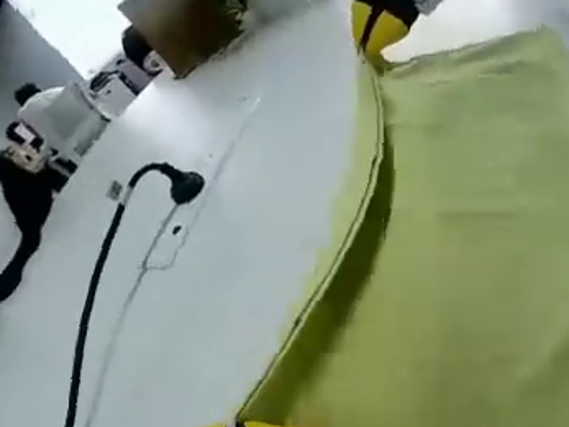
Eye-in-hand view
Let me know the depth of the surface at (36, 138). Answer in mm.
2304 mm
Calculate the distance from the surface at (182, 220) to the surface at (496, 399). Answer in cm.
28.6 cm
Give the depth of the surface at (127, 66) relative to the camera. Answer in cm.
286.3 cm
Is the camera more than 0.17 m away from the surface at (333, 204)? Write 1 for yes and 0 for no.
1
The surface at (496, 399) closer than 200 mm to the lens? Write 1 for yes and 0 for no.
1
